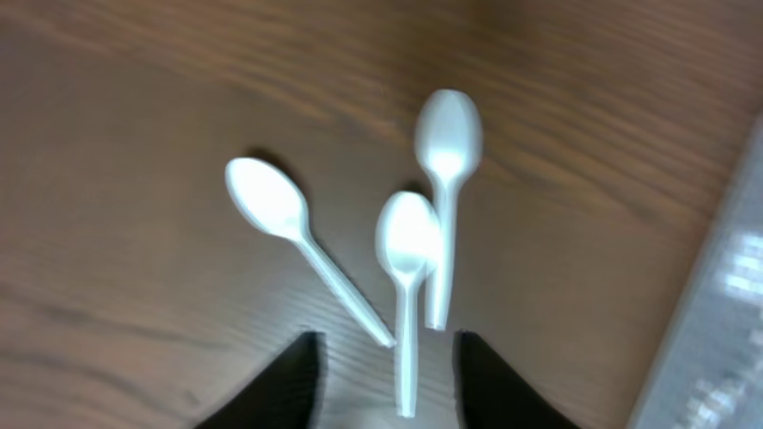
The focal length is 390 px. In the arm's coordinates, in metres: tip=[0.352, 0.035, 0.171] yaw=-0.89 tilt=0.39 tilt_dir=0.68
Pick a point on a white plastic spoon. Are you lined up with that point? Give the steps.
White plastic spoon: pixel (407, 227)
Going straight down, the gripper lands at: (382, 247)
Error right in the picture ~ 0.017 m
Error up in the picture ~ 0.015 m
Picture right, in the arm's axes = (cos(yaw), sin(yaw)) = (cos(-0.89), sin(-0.89)) = (0.629, -0.777)
Picture up, in the arm's axes = (-sin(yaw), cos(yaw)) = (0.777, 0.629)
Move = error right * picture right + error up * picture up = 0.017 * (0.629, -0.777) + 0.015 * (0.777, 0.629) = (0.022, -0.004) m
Target = tip + move = (0.352, 0.035) + (0.022, -0.004) = (0.374, 0.031) m
Distance to move = sqrt(0.022**2 + (-0.004)**2) = 0.022 m
Lined up (within 0.02 m)? 0.022 >= 0.02, so no
